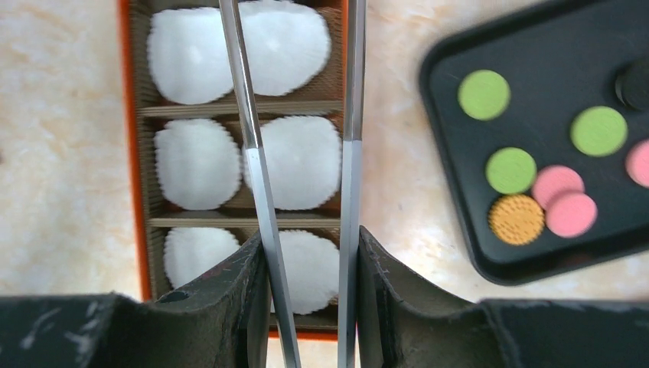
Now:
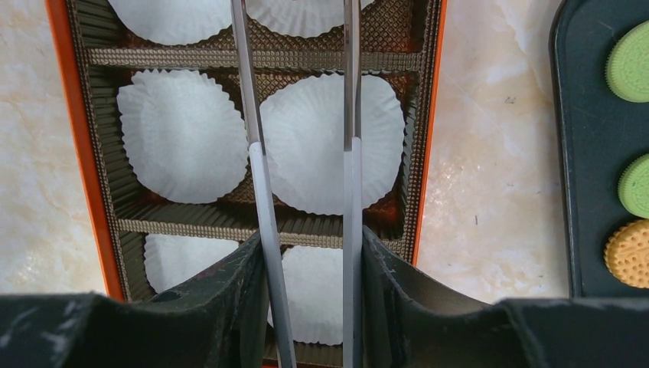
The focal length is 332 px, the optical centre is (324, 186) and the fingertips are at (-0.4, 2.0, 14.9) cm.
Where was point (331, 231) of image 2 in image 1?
[298, 217]
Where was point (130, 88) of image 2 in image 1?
[163, 132]
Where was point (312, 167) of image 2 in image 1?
[285, 179]
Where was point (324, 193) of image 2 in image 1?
[293, 196]
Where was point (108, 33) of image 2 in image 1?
[152, 99]
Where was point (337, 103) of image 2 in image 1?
[298, 136]
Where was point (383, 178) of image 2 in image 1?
[331, 183]
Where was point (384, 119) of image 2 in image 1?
[328, 144]
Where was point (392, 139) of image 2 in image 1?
[334, 157]
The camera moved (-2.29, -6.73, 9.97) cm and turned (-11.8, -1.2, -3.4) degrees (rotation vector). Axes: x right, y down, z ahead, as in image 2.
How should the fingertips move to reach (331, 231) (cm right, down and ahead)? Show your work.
In image 1: (298, 217)
Lens distortion: small
With the camera's turn undone = (298, 217) rotated by (11.8, 1.2, 3.4) degrees = (305, 147)
Disparity in y = 147 - 231 = -84 px
Pixels from centre = 147 - 186 = -39 px
Depth = (focal length · move down - pixels from centre · move ahead) / disparity = (332 · (-6.73) - (-39) · 9.97) / (-84) = (-2234.36 - (-388.83)) / (-84) = -1845.53 / (-84) = 22.0 cm
Right of the camera = (x - centre x) · depth / focal length = (331 - 324) · 22.0 / 332 = 0.5 cm
Down from the camera = (y - centre y) · depth / focal length = (231 - 186) · 22.0 / 332 = 3.0 cm
Offset = (right, down, depth) - fingertips = (0.5, 3.0, 22.0) - (-0.4, 2.0, 14.9) = (0.9, 1.0, 7.1) cm
Between the fingers? no
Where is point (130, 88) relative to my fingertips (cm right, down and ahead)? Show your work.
In image 1: (163, 132)
Lens distortion: small
With the camera's turn undone = (163, 132) rotated by (11.8, 1.2, 3.4) degrees = (168, 49)
Disparity in y = 49 - 88 = -39 px
Pixels from centre = 49 - 186 = -137 px
Depth = (focal length · move down - pixels from centre · move ahead) / disparity = (332 · (-6.73) - (-137) · 9.97) / (-39) = (-2234.36 - (-1365.89)) / (-39) = -868.47 / (-39) = 22.3 cm
Right of the camera ≈ -13.2 cm
Down from the camera ≈ -6.7 cm
Offset = (right, down, depth) - fingertips = (-13.2, -6.7, 22.3) - (-0.4, 2.0, 14.9) = (-12.8, -8.7, 7.4) cm
Between the fingers? no
